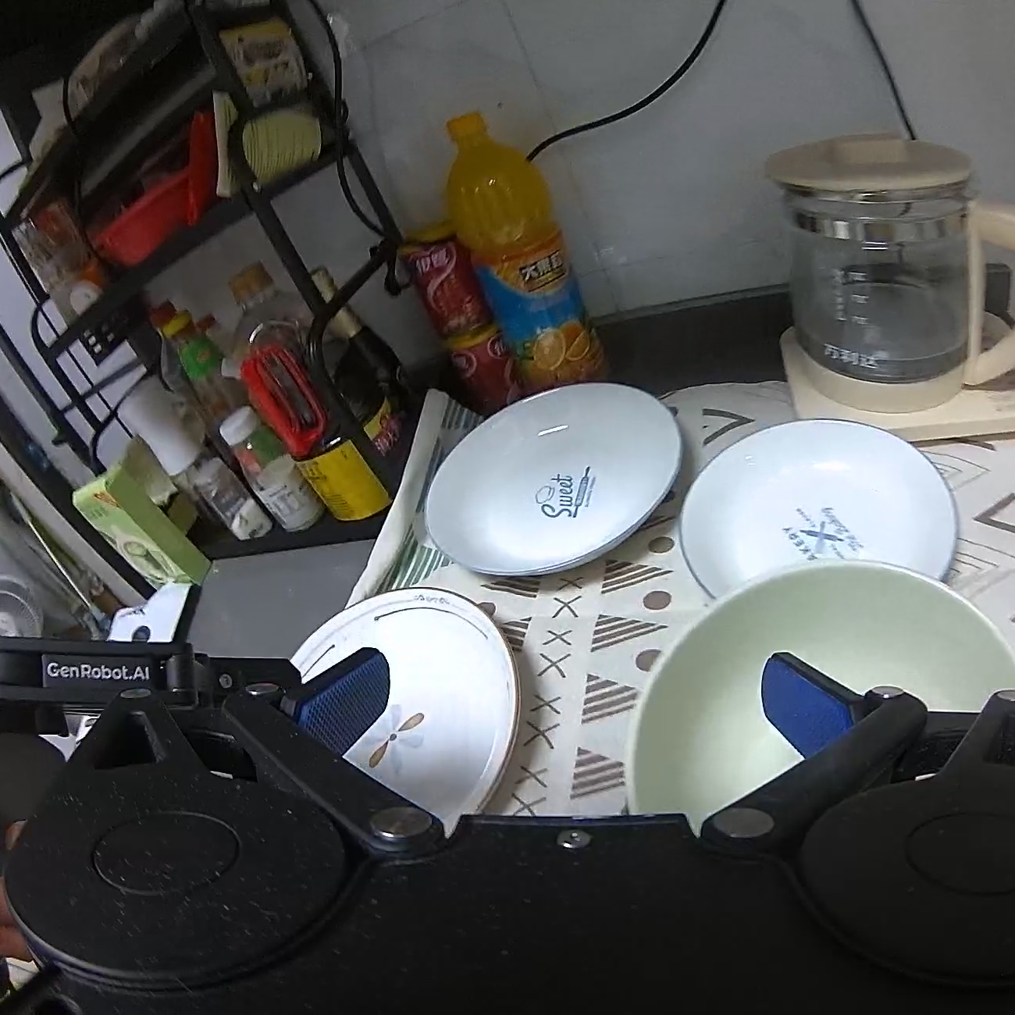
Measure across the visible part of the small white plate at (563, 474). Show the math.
Physical span ≈ 19.8 cm
Edges: (433, 541), (674, 421)
Span in the image = √((674 − 433)² + (541 − 421)²) = 269 px
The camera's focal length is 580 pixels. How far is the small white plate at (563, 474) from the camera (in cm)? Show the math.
Depth = focal length × physical span ÷ span in the image = 580 × 19.8 ÷ 269 = 42.7 cm
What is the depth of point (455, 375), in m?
0.551
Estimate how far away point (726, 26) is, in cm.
33.0
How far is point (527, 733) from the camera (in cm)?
32.4
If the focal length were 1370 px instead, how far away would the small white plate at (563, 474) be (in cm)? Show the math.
Depth = focal length × physical span ÷ span in the image = 1370 × 19.8 ÷ 269 = 100.8 cm
